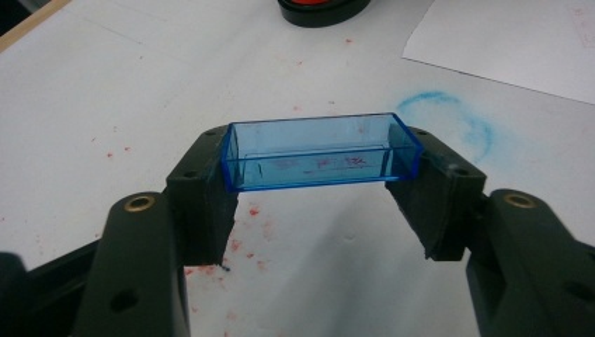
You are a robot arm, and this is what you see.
**Point [115, 247]: less than 30mm from camera?**
no

**In this photo, does point [462, 287] lie less than 160mm from the point the shot was taken from?**
yes

**Camera distance of point [272, 172]? Measure in mm. Roughly is fine.**
84

**How far away from the viewer does point [94, 167] sit? Measure in mm. Roughly is fine.**
189

**What is the distance between the camera and point [191, 193]? Measure in mm. Roughly is fine.**
74

**Checking: how far is point [125, 96] from my camera right now? Measure in mm. Roughly is fine.**
218

